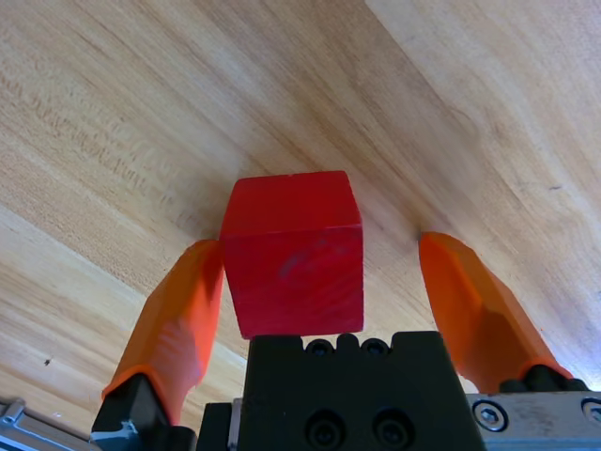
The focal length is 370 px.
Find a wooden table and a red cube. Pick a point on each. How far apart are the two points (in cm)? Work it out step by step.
Wooden table: at (470, 85), depth ~ 12.0 cm
Red cube: at (293, 255), depth ~ 10.4 cm
Gap in the image plane ~ 7.9 cm
Depth gap = 12.0 - 10.4 = 1.6 cm
Distance = sqrt(gap in the image plane**2 + depth gap**2) = sqrt(7.9**2 + 1.6**2) = 8.1 cm
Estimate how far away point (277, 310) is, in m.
0.113
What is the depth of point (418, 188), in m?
0.138
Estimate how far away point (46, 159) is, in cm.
13.0
